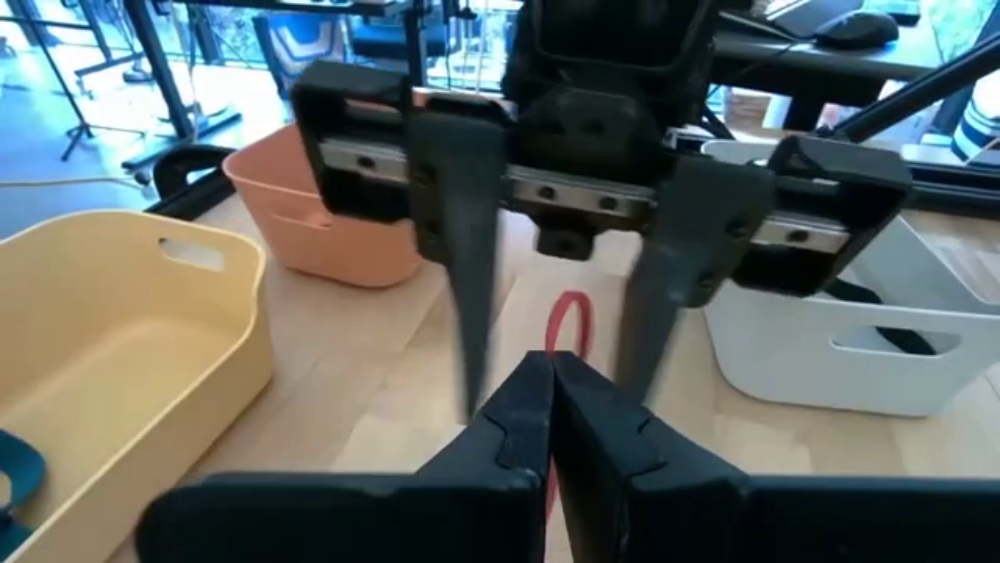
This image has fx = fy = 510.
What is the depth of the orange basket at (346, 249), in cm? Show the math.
Actual size ≈ 14.6 cm
Edges: (238, 152), (394, 284)
Size in pixels = √((394 − 238)² + (284 − 152)²) = 204 px
Depth = focal length × actual size / size in pixels = 510 × 14.6 / 204 = 36.5 cm
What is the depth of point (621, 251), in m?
0.40
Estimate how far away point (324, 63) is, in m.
0.15
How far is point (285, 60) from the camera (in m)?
3.03
